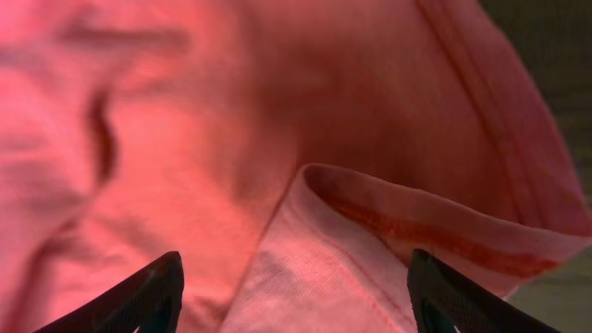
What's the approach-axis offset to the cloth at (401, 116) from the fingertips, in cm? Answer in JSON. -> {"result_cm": 3.7}
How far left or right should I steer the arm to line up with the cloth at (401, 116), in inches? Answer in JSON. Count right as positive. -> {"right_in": 1.6}
